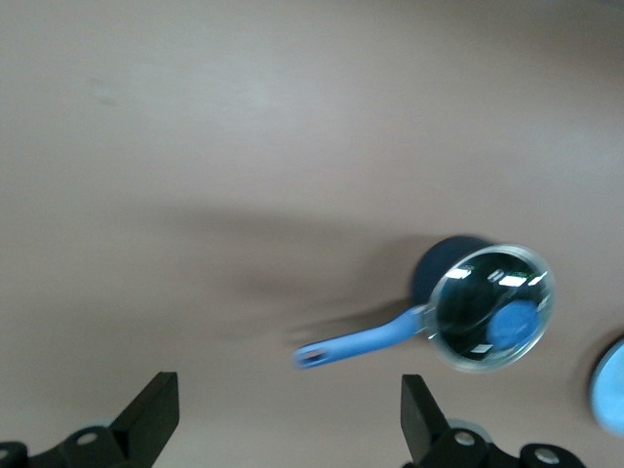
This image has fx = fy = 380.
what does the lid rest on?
the lid is on top of the toy pot with the blue handle.
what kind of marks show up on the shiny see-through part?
bright white light reflections
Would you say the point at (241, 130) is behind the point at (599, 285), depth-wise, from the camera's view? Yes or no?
no
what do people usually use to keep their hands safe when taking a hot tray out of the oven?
oven mitts
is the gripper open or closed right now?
it's open
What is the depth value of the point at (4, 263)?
0.468 m
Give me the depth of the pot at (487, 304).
0.464 m
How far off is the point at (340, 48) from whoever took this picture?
0.466 m
